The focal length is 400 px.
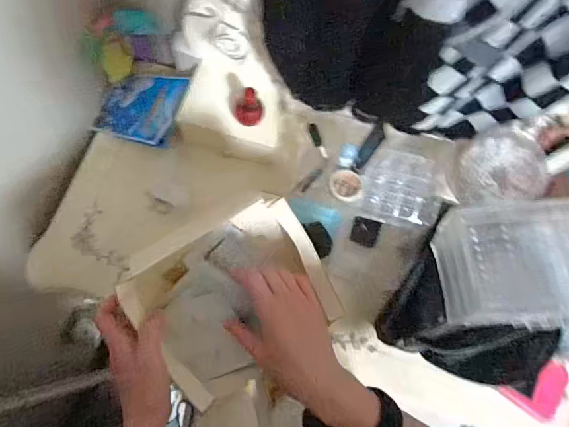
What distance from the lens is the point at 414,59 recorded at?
1.439 ft

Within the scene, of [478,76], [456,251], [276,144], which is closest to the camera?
[478,76]

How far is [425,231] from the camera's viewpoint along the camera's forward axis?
621 millimetres

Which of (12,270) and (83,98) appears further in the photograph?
(83,98)

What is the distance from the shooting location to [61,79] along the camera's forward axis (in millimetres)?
688

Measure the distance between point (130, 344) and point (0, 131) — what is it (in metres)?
0.457

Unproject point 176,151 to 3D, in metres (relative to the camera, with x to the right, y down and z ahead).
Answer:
(-0.190, -0.112, 0.693)

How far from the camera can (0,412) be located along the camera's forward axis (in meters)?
0.574

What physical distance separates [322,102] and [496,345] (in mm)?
418

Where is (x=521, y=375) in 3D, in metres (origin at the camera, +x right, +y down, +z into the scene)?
(0.340, 0.230, 0.623)

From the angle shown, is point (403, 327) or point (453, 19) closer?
point (453, 19)

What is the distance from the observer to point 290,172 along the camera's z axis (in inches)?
28.10

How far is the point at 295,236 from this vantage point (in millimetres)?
435

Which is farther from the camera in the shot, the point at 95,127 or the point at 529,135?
the point at 95,127

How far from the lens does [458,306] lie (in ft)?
1.959

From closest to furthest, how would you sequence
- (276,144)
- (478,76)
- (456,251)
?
1. (478,76)
2. (456,251)
3. (276,144)

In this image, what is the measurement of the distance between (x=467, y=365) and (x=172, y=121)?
23.52 inches

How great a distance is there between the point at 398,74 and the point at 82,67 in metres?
0.565

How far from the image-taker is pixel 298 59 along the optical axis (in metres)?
0.531

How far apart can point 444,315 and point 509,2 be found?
427 mm

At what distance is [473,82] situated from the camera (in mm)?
478

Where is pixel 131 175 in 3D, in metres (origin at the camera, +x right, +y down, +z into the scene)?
(-0.273, -0.070, 0.699)

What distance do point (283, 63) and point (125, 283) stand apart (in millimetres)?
358
